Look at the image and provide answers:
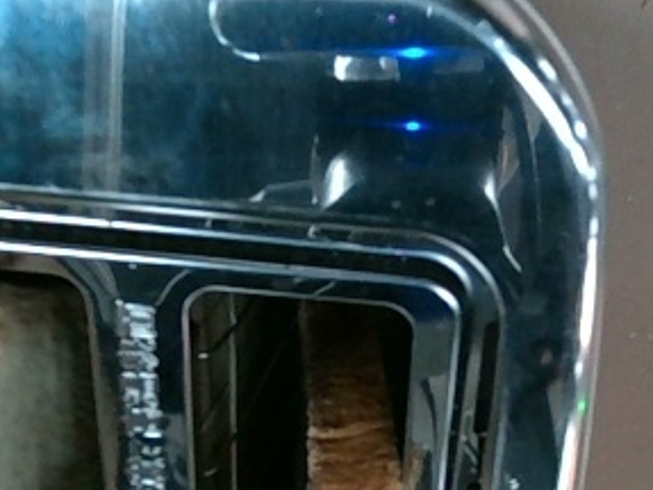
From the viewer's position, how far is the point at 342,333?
0.166 metres

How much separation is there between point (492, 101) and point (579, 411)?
0.054 m

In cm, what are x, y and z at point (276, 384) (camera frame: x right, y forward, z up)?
(-1.0, 18.8, -2.9)

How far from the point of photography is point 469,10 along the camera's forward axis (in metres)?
0.125

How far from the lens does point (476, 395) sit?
0.464ft

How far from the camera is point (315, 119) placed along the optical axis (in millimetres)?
131

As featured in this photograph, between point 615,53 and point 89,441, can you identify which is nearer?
point 89,441

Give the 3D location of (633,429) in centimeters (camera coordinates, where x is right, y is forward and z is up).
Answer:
(12.2, 33.3, -7.3)

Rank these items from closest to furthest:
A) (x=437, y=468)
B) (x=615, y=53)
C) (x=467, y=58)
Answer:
1. (x=467, y=58)
2. (x=437, y=468)
3. (x=615, y=53)

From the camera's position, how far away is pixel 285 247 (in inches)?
5.41

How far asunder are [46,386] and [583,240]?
3.65 inches

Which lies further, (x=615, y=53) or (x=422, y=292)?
(x=615, y=53)

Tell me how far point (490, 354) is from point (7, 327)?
0.250 ft

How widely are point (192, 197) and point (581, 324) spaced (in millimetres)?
63

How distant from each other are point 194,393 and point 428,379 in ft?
0.130

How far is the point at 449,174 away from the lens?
130 mm

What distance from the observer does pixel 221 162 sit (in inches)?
5.29

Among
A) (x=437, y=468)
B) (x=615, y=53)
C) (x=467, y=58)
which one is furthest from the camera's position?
(x=615, y=53)

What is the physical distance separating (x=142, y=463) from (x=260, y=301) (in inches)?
1.43

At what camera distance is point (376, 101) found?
129mm

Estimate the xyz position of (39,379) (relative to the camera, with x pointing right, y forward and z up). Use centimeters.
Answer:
(-4.7, 15.5, -2.3)

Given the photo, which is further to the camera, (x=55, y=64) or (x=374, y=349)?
(x=374, y=349)

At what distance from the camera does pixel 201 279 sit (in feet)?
0.467
